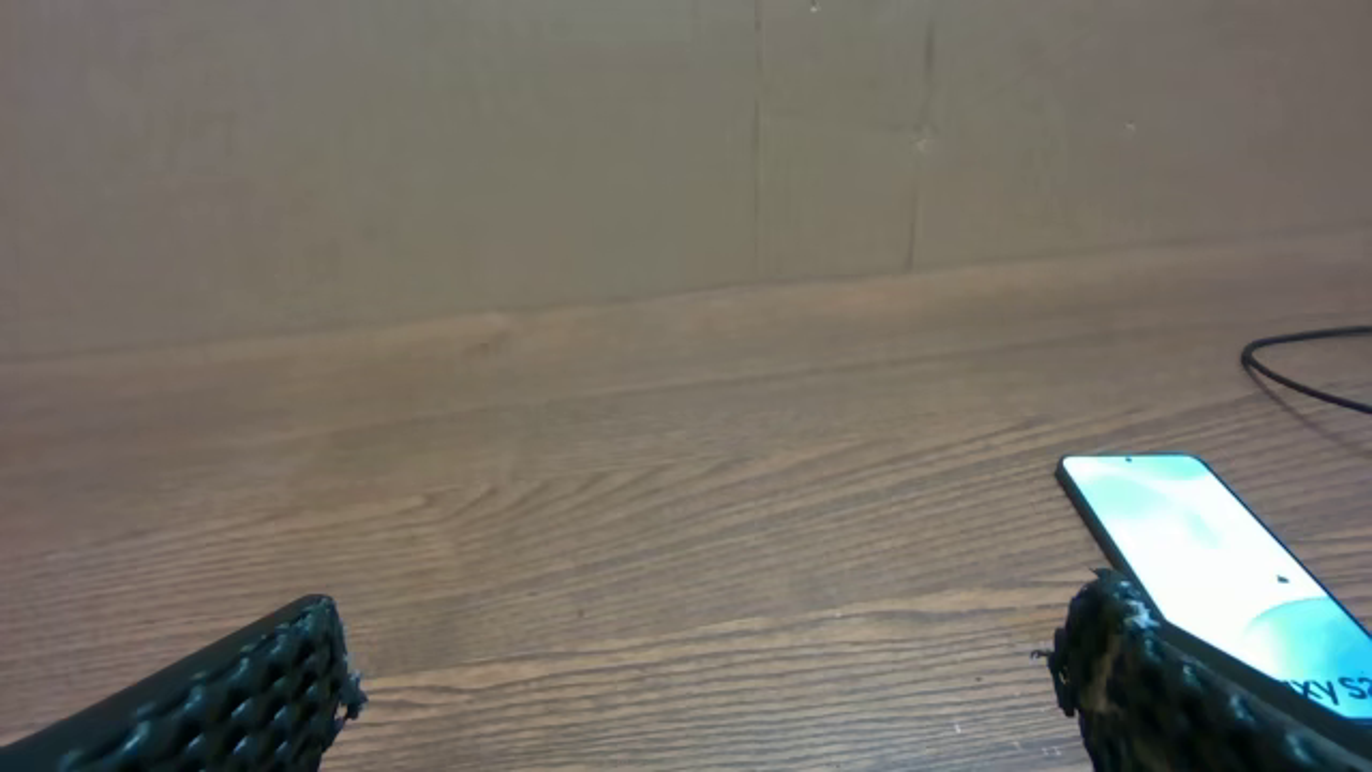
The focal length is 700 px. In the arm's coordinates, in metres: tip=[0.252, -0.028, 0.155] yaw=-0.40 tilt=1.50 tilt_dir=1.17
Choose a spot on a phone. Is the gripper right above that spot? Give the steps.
Phone: pixel (1184, 537)
Going straight down, the gripper lands: below the picture
Offset right in the picture ≈ 0.228 m
Offset up in the picture ≈ 0.179 m
Picture right, in the arm's axes = (cos(yaw), sin(yaw)) = (cos(-0.40), sin(-0.40)) = (0.921, -0.389)
Picture up, in the arm's axes = (-sin(yaw), cos(yaw)) = (0.389, 0.921)
Move = offset right * picture right + offset up * picture up = 0.228 * (0.921, -0.389) + 0.179 * (0.389, 0.921) = (0.280, 0.076) m
New position = tip + move = (0.252, -0.028) + (0.280, 0.076) = (0.532, 0.048) m
Length of the move = sqrt(0.280^2 + 0.076^2) = 0.290 m
Lined up (within 0.02 m)? 0.290 >= 0.02, so no
